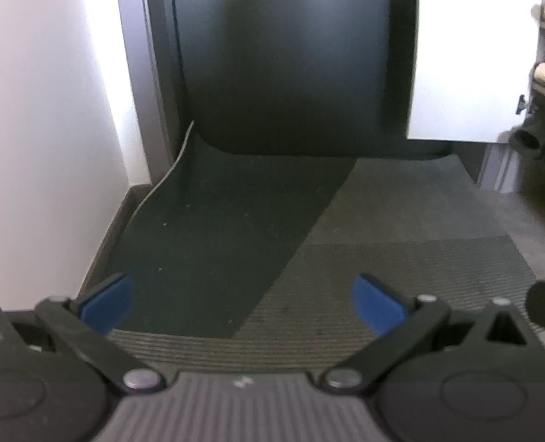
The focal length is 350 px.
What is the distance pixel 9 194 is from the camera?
40.4 centimetres

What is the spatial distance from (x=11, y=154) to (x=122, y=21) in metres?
0.411

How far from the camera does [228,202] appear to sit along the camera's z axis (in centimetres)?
88.7

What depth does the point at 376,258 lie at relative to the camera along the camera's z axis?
732mm

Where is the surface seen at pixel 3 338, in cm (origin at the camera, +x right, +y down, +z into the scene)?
(-6.3, 3.0, 6.0)

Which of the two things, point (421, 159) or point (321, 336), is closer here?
point (321, 336)

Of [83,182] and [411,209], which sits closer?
[83,182]

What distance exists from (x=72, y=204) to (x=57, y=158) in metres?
0.100

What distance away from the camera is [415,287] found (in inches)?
26.29

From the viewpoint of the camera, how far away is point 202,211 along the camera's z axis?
86.1cm

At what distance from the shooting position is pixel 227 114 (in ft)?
3.195

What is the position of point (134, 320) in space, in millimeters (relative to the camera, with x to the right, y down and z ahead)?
(-264, 197, 610)

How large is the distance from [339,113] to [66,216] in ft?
2.535

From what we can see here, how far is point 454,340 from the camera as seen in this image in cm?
8.7

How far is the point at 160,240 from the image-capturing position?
2.565 feet

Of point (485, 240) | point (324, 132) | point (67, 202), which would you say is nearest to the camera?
point (67, 202)

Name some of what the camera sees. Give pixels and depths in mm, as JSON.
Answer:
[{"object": "dark door", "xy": [295, 29], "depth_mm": 815}, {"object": "ribbed dark doormat", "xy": [341, 260], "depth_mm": 732}]

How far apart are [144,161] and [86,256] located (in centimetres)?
30.9
